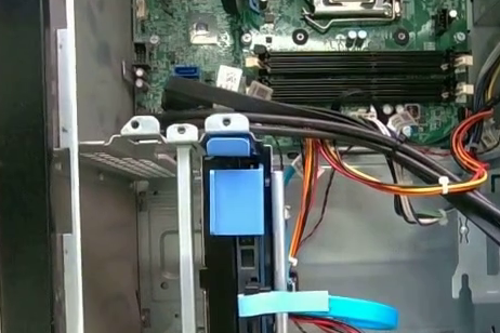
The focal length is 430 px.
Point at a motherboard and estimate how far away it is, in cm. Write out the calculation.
Location: (326, 34)
Opposite edges: (135, 53), (459, 53)
Size in pixels = 459 - 135 = 324 px
True size ≈ 23.0 cm
Distance = focal length × true size / size in pixels = 430 × 23.0 / 324 = 30.5 cm
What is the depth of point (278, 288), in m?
0.18
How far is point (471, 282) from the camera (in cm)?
27.3
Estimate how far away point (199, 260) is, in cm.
17.6
